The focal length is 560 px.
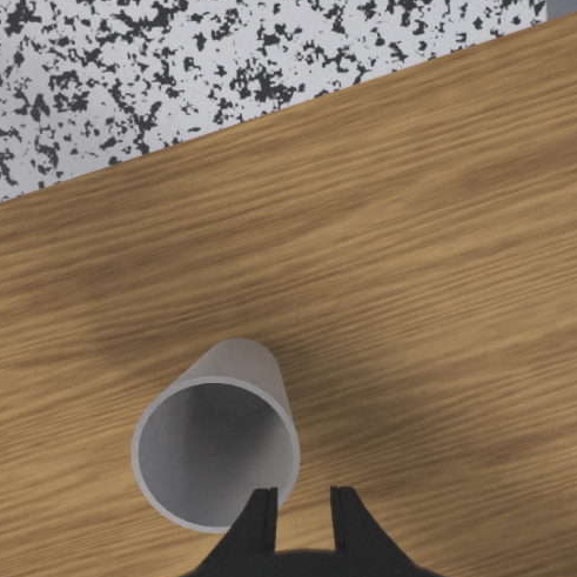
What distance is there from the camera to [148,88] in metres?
0.309

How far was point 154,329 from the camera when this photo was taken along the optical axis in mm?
332

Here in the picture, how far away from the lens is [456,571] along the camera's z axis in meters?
0.357

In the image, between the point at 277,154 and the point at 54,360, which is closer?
the point at 277,154

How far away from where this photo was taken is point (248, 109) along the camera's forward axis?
311 millimetres

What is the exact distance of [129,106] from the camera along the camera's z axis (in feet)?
1.021

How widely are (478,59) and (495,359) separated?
0.563 feet

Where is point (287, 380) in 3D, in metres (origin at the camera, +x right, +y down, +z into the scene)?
(-0.001, 0.055, 0.336)

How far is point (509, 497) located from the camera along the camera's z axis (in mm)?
348

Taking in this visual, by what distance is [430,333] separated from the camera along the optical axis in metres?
0.331

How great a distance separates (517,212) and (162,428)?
22.7 cm

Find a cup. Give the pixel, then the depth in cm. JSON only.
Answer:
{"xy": [217, 438], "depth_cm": 30.8}

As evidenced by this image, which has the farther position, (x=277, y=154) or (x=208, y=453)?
(x=277, y=154)

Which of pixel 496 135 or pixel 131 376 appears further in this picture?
pixel 131 376

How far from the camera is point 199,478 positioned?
0.270m

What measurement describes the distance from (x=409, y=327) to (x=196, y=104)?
176mm

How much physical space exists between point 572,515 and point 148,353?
0.937 ft

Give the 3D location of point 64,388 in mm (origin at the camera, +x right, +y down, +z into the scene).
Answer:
(-135, 60, 339)
